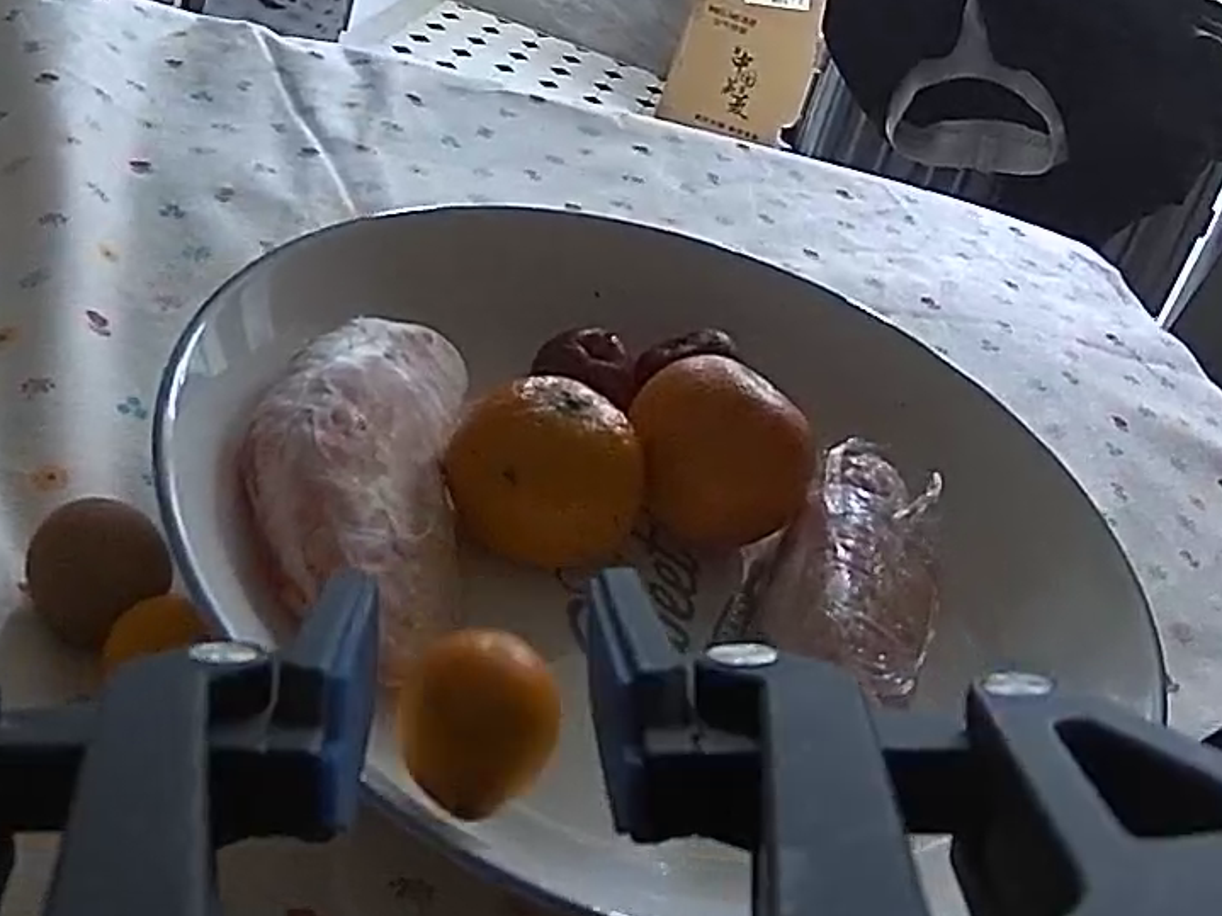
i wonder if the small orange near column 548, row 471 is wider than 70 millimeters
No.
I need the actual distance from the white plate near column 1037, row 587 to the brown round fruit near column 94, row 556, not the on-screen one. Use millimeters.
Estimated: 198 millimeters.
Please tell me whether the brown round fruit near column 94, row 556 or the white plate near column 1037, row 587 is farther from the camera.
Farther: the white plate
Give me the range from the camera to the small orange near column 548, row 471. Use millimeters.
Estimated at 242 millimeters.
